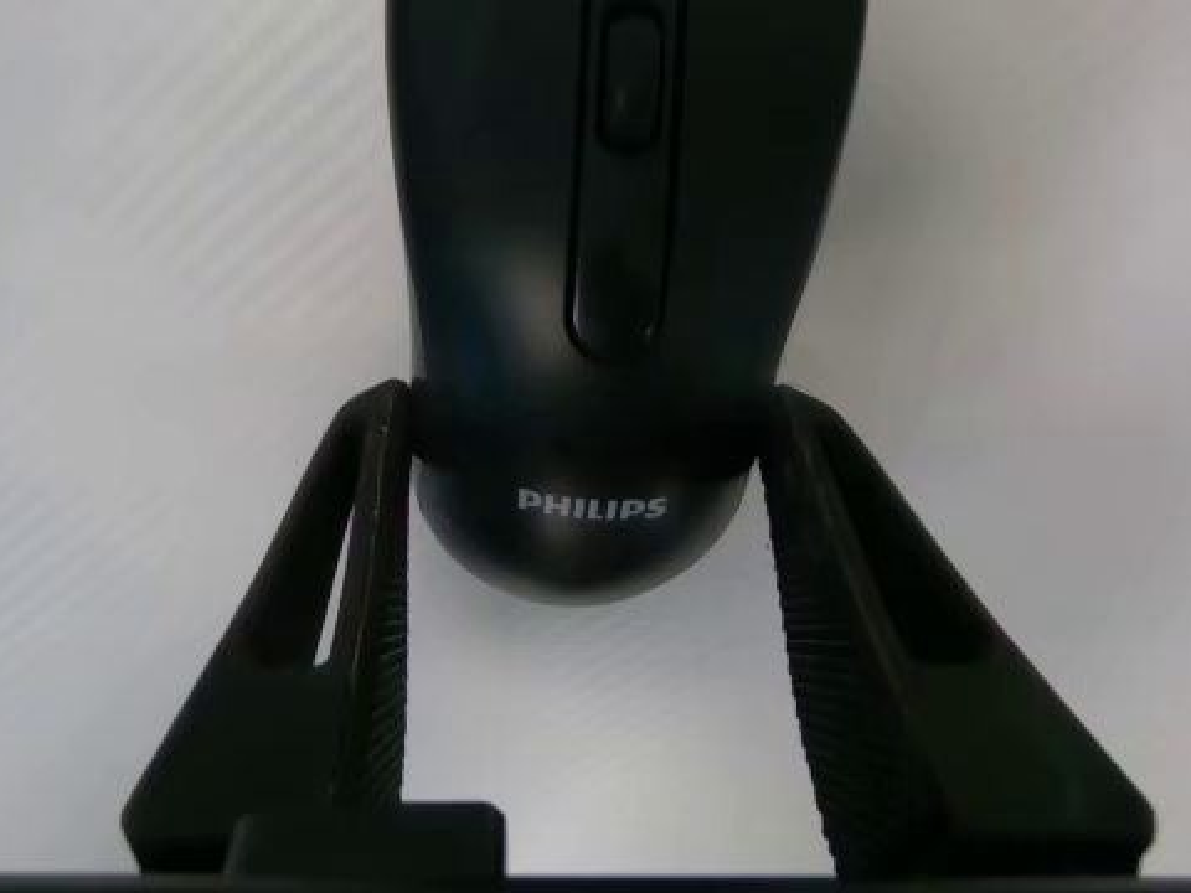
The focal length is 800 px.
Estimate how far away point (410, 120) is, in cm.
9.8
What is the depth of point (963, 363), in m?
0.15
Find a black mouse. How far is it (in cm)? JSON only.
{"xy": [621, 125], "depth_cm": 9.2}
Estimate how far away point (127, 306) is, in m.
0.15
